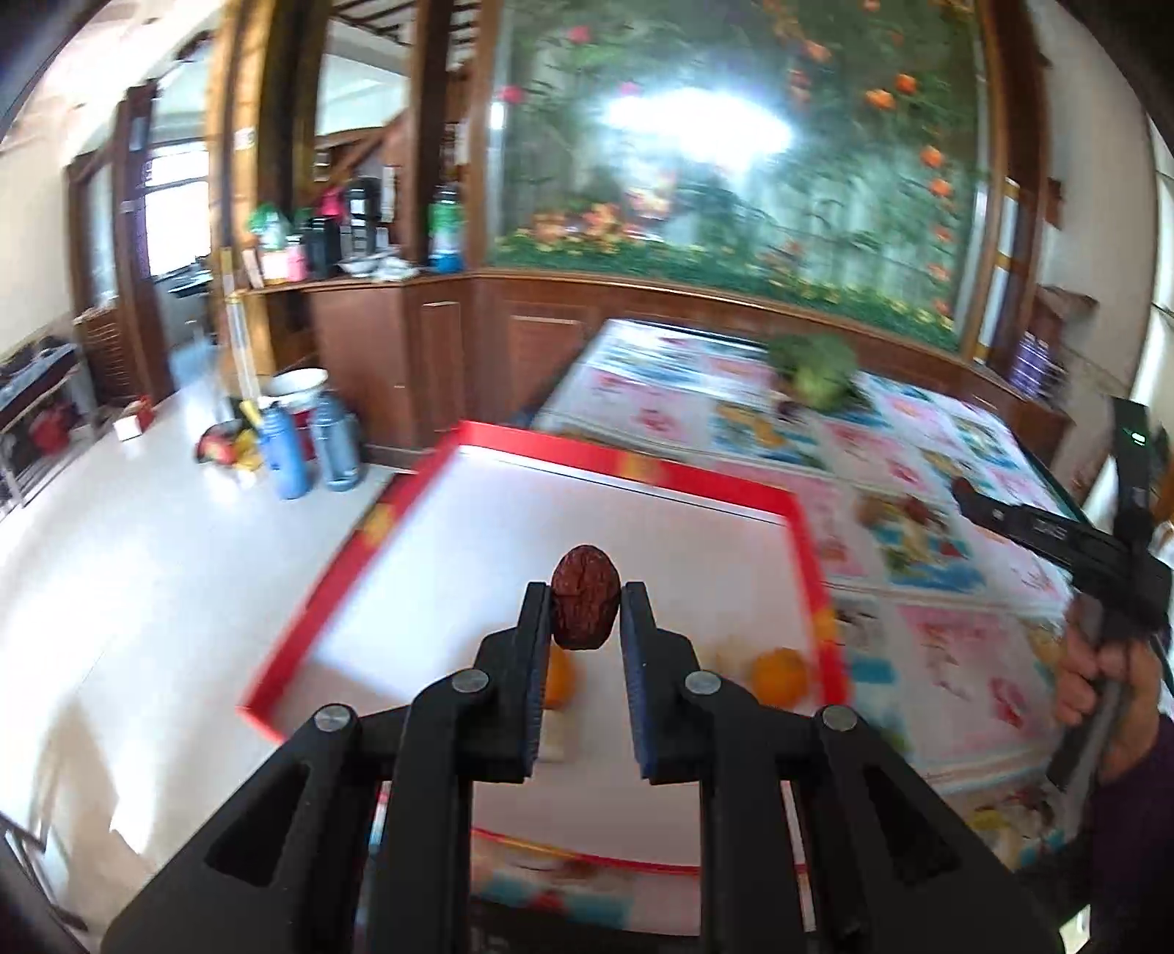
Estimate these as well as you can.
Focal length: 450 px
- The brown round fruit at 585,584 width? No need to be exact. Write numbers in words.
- Seventeen millimetres.
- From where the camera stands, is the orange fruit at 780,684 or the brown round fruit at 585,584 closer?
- The brown round fruit.
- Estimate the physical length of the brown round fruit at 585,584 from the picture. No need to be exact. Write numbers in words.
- Twenty-seven millimetres.
